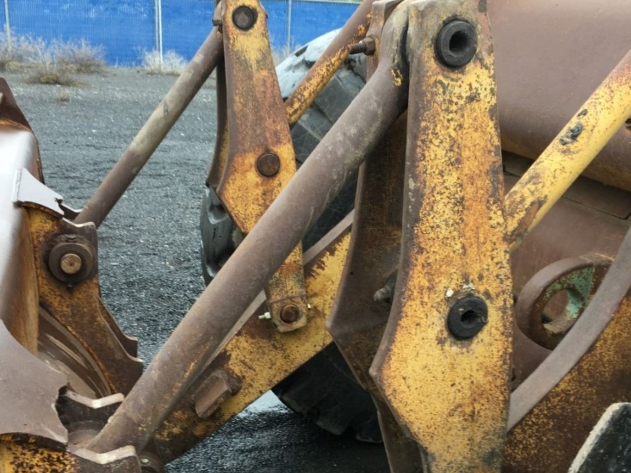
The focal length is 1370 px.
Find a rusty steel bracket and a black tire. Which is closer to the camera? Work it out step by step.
Rusty steel bracket: pixel (450, 280), depth ~ 279.6 cm
Black tire: pixel (221, 239), depth ~ 435.7 cm
Depths: 279.6 < 435.7
Answer: rusty steel bracket
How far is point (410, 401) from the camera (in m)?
2.817
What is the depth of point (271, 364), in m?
3.802
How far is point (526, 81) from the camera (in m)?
3.651
